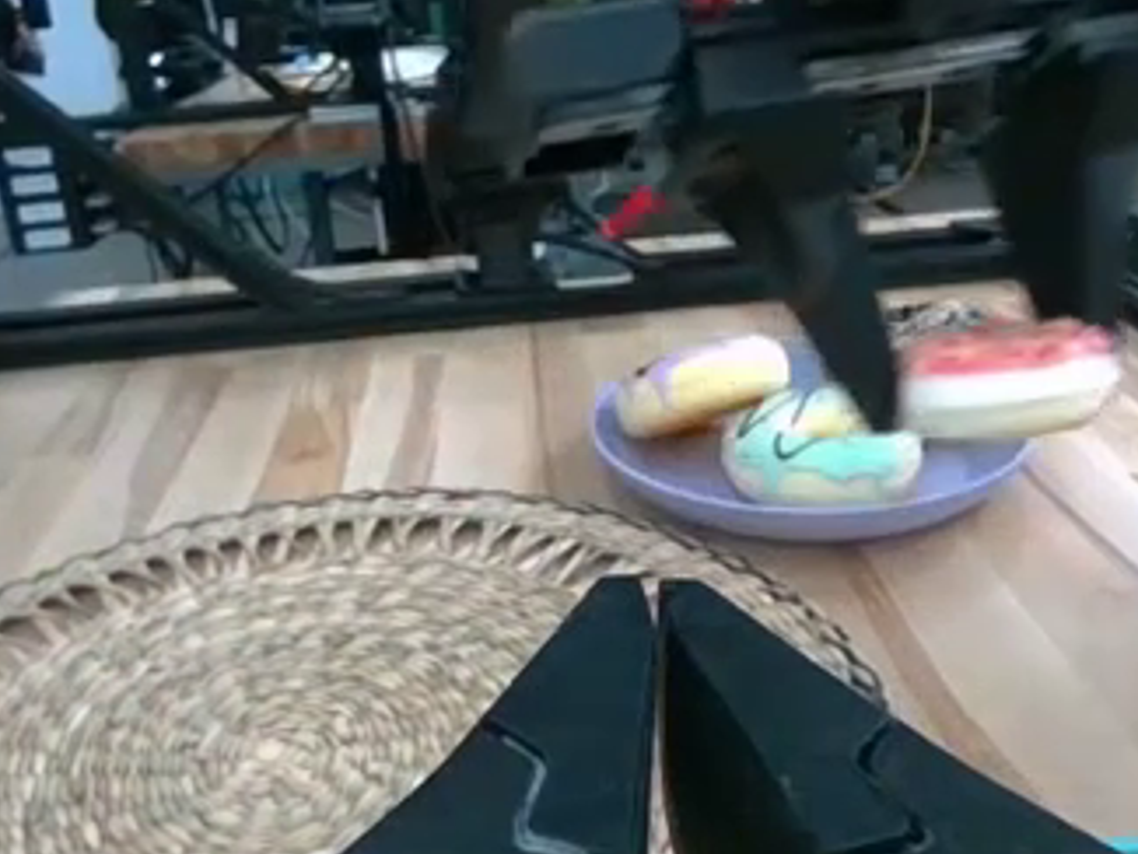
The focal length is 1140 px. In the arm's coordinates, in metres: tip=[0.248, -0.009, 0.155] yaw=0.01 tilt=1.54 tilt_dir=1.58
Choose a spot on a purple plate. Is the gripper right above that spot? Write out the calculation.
Purple plate: at (663, 467)
Going straight down, the gripper lands: below the picture
Offset right in the picture ≈ 0.019 m
Offset up in the picture ≈ 0.378 m
Picture right, in the arm's axes = (cos(yaw), sin(yaw)) = (cos(0.01), sin(0.01)) = (1.000, 0.010)
Picture up, in the arm's axes = (-sin(yaw), cos(yaw)) = (-0.010, 1.000)
Move = offset right × picture right + offset up × picture up = 0.019 × (1.000, 0.010) + 0.378 × (-0.010, 1.000) = (0.015, 0.378) m
Goal = tip + move = (0.248, -0.009) + (0.015, 0.378) = (0.263, 0.369) m
Distance to move = √(0.015² + 0.378²) = 0.378 m
Lined up (within 0.02 m)? 0.378 ≥ 0.02, so no
